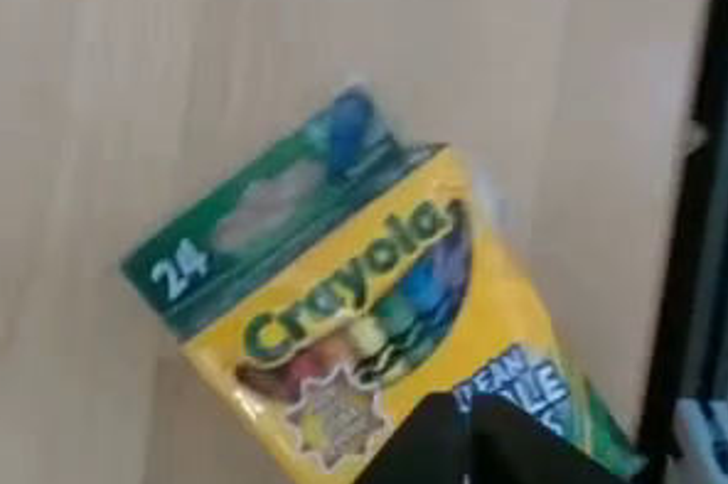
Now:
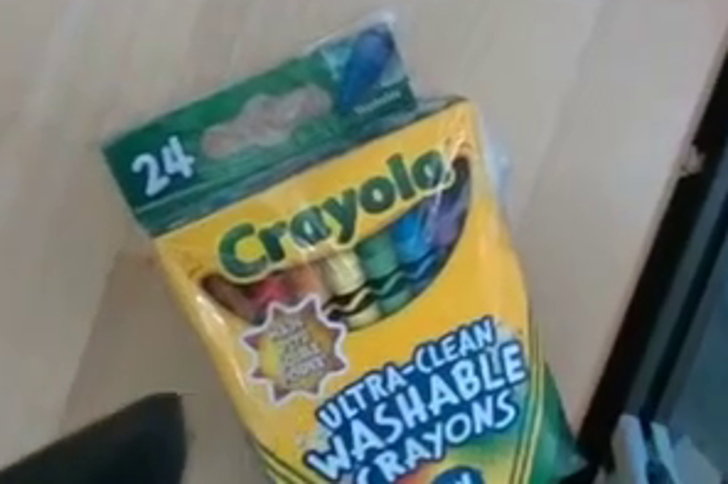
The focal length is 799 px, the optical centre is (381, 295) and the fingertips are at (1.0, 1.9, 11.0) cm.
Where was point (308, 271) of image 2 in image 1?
[331, 342]
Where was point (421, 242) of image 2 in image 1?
[433, 290]
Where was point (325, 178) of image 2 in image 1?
[328, 252]
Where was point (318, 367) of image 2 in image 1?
[361, 429]
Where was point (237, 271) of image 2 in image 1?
[265, 357]
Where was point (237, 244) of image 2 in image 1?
[259, 333]
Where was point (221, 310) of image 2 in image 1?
[259, 396]
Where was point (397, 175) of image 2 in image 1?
[396, 233]
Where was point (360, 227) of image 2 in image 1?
[371, 289]
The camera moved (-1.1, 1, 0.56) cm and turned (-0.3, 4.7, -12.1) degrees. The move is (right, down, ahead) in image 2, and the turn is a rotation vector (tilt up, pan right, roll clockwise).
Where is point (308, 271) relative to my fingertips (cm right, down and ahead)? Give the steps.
Match in image 1: (331, 342)
Lens distortion: small
With the camera's turn undone = (331, 342) rotated by (0.3, -4.7, 12.1) degrees = (257, 320)
Disparity in x = 257 - 308 = -51 px
Pixels from centre = 257 - 381 = -124 px
Depth = (focal length * move right - pixels from centre * move ahead) / disparity = (799 * (-1.1) - (-124) * 0.56) / (-51) = (-878.9 - (-69.44)) / (-51) = -809.46 / (-51) = 15.9 cm
Right of the camera = (x - centre x) * depth / focal length = (308 - 381) * 15.9 / 799 = -1.5 cm
Down from the camera = (y - centre y) * depth / focal length = (271 - 295) * 15.9 / 799 = -0.5 cm
Offset = (right, down, depth) - fingertips = (-1.5, -0.5, 15.9) - (1.0, 1.9, 11.0) = (-2.5, -2.4, 4.9) cm
Is that point where the fingertips would close? no
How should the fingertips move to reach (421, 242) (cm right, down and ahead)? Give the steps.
Match in image 1: (433, 290)
Lens distortion: small
With the camera's turn undone = (433, 290) rotated by (0.3, -4.7, 12.1) degrees = (368, 290)
Disparity in x = 368 - 421 = -53 px
Pixels from centre = 368 - 381 = -13 px
Depth = (focal length * move right - pixels from centre * move ahead) / disparity = (799 * (-1.1) - (-13) * 0.56) / (-53) = (-878.9 - (-7.28)) / (-53) = -871.62 / (-53) = 16.4 cm
Right of the camera = (x - centre x) * depth / focal length = (421 - 381) * 16.4 / 799 = 0.8 cm
Down from the camera = (y - centre y) * depth / focal length = (242 - 295) * 16.4 / 799 = -1.1 cm
Offset = (right, down, depth) - fingertips = (0.8, -1.1, 16.4) - (1.0, 1.9, 11.0) = (-0.2, -3.0, 5.4) cm
Is that point where the fingertips would close? no
